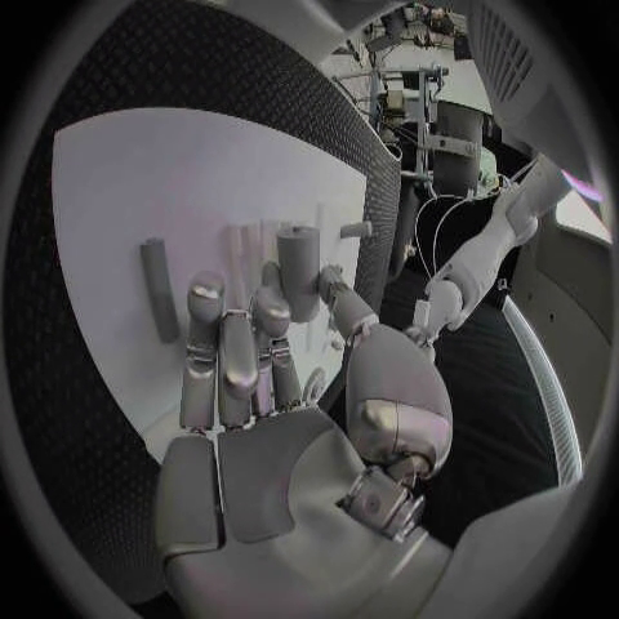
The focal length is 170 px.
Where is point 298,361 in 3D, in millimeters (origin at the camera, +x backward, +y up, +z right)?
(-256, -65, -10)

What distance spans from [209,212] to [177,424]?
0.477 feet

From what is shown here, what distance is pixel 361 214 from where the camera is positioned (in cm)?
30.3

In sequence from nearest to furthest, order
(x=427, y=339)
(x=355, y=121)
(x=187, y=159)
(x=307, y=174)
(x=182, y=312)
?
1. (x=187, y=159)
2. (x=182, y=312)
3. (x=307, y=174)
4. (x=355, y=121)
5. (x=427, y=339)

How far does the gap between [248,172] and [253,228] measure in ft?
0.123

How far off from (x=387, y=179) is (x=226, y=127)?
46.2 centimetres

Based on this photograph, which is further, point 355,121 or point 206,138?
point 355,121

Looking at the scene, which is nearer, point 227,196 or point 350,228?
point 227,196

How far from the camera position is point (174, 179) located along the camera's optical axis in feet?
0.249

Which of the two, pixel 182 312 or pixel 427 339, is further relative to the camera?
pixel 427 339

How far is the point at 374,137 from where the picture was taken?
0.281m

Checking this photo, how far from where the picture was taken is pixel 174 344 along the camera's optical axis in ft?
0.339

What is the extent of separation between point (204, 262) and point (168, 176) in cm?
5.3

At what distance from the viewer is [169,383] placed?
0.104 metres

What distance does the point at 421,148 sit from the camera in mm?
785

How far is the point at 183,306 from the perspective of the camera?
0.340 feet

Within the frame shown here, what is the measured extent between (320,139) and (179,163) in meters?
0.160

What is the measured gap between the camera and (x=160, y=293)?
0.077 metres

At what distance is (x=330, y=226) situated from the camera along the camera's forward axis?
0.220 metres

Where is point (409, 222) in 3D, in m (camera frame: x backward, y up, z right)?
(-1.244, 0.587, 0.892)

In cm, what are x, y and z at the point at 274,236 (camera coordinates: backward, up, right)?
(-15.3, 5.3, -2.9)

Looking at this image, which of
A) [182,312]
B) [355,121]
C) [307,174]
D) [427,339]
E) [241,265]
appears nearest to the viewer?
[182,312]

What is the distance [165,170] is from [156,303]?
0.064 m
